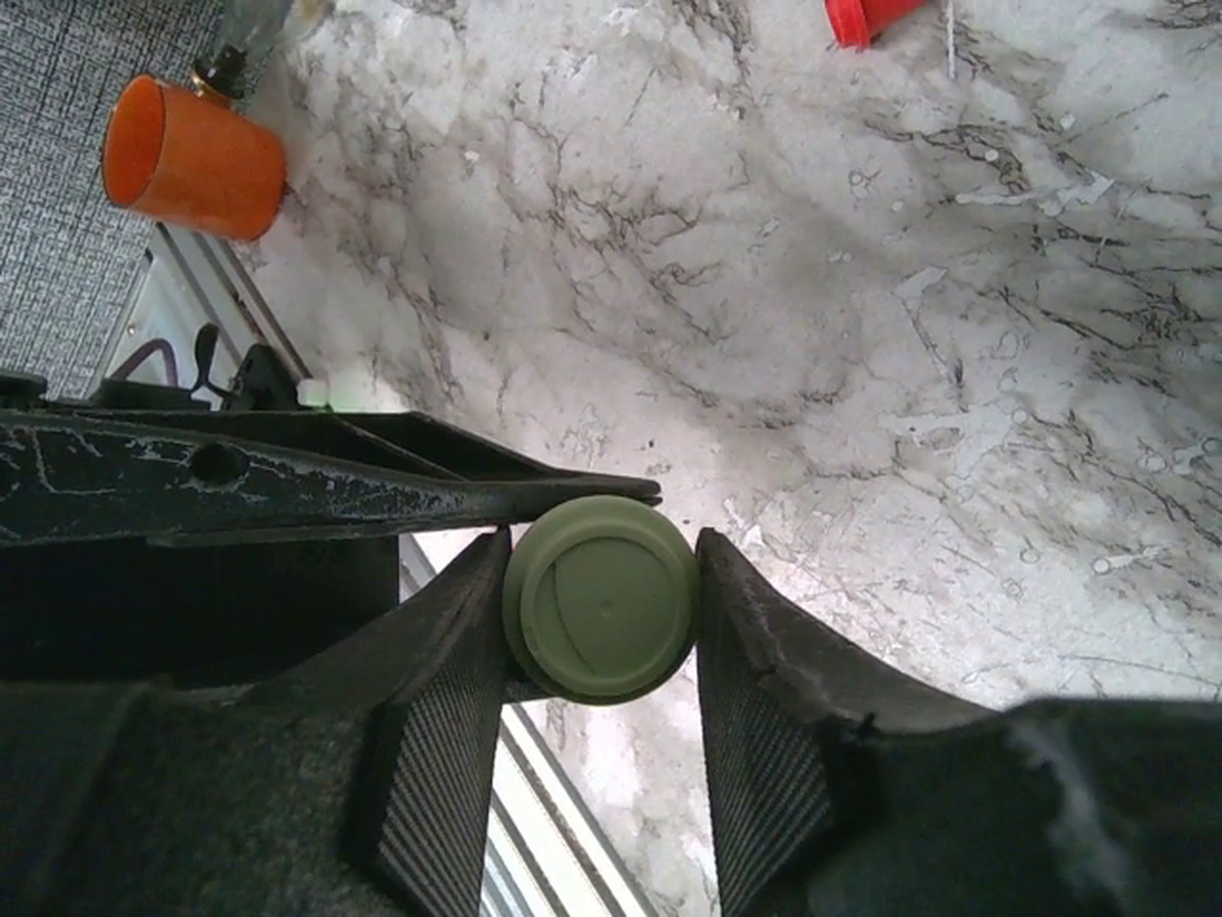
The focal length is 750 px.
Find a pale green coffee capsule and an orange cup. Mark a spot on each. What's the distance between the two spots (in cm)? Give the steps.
Pale green coffee capsule: at (602, 598), depth ≈ 12.9 cm
Orange cup: at (193, 157), depth ≈ 46.6 cm
Gap in the image plane ≈ 33.9 cm
Depth gap = 46.6 - 12.9 = 33.7 cm
Total distance = √(gap in the image plane² + depth gap²) = √(33.9² + 33.7²) = 47.8 cm
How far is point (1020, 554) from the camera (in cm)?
25.1
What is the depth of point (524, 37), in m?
0.395
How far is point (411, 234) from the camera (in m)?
0.438
